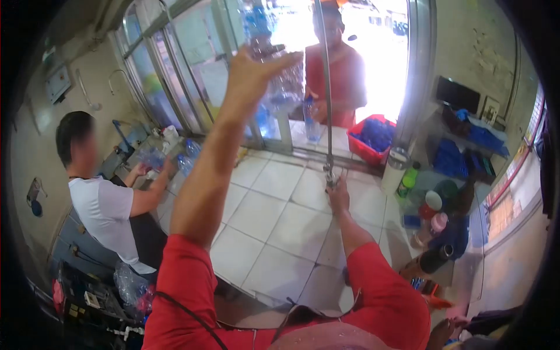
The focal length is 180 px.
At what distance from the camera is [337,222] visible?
0.623 m

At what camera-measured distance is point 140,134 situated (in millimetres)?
1506

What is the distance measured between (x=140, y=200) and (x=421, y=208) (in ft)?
4.022

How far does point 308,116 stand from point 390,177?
488 mm

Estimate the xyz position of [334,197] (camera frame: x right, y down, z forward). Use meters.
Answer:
(0.204, 0.095, 0.660)

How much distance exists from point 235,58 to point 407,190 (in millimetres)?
702

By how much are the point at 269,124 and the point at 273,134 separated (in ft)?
0.231

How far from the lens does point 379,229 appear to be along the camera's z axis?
581 millimetres

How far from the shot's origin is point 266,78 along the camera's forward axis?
0.200 meters

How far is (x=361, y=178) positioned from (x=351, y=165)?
3.37 inches

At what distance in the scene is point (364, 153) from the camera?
781mm

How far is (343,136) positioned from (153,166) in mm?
1168

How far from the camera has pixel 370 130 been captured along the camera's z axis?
0.821 metres

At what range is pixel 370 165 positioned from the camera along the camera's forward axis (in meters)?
0.768

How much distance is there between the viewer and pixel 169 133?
121.5 cm

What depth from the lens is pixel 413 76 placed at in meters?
0.381

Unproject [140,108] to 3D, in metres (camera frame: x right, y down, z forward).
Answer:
(-1.420, -0.649, 1.309)

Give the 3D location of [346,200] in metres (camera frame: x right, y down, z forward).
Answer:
(0.246, 0.106, 0.643)
